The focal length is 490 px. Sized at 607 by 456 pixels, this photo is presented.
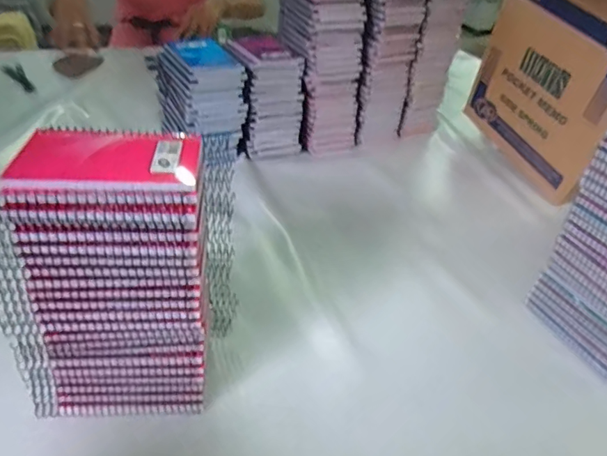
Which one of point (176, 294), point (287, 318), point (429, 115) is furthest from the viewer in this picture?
point (429, 115)

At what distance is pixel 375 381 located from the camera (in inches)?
20.68

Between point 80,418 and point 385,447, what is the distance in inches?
11.07

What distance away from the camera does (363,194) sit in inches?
32.24

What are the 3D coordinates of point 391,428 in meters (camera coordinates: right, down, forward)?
(0.085, 0.193, 0.477)

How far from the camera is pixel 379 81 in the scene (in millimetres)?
867

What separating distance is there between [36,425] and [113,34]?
1.25 m

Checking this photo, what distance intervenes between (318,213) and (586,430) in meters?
0.43

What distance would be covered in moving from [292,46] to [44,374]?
0.58 m

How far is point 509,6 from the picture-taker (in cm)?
81.8

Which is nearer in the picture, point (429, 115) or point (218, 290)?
point (218, 290)

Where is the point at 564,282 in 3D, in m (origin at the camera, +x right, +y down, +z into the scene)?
(0.302, 0.063, 0.577)

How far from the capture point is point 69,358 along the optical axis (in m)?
0.42

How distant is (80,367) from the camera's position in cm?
43.0

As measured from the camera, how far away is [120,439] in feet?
1.44

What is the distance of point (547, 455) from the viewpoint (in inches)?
18.70

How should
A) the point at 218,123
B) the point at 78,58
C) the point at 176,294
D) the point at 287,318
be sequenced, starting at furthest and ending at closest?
the point at 78,58, the point at 218,123, the point at 287,318, the point at 176,294

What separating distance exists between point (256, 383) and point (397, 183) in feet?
1.63

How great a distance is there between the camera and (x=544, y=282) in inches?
23.64

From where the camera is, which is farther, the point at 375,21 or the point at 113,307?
the point at 375,21

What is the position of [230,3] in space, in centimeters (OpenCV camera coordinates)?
(-19.3, -58.8, 129.2)

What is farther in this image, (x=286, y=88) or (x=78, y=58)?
(x=78, y=58)

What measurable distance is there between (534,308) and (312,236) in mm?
304
